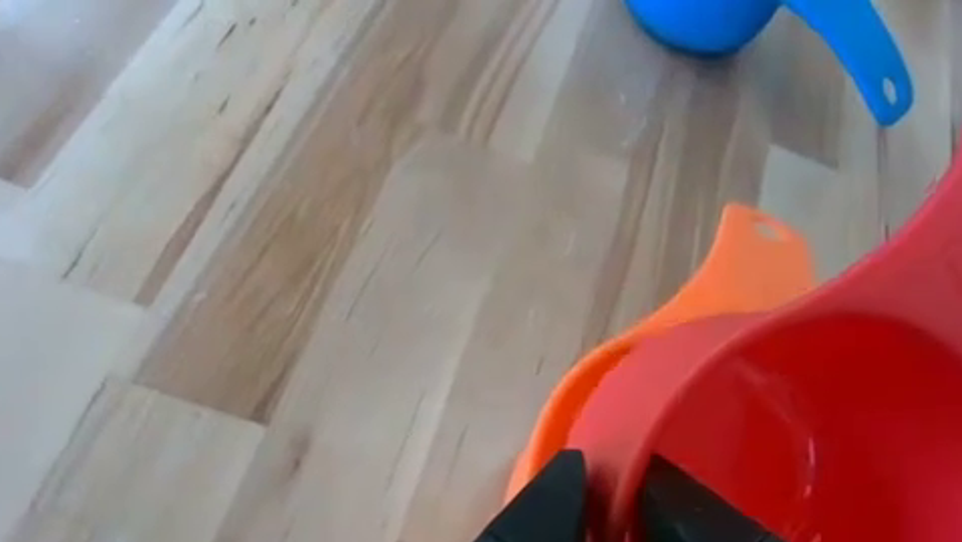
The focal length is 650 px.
A robot ignoring depth compares the image sizes of the blue cup at pixel 852,37 and the red measuring cup at pixel 846,405. Would it underestimate or overestimate the true size of the blue cup at pixel 852,37 relative to the red measuring cup at pixel 846,405?

Underestimate.

Someone ordered these by distance from the lens, farthest first: the blue cup at pixel 852,37, then the red measuring cup at pixel 846,405. Is that correct or wrong?

Correct.

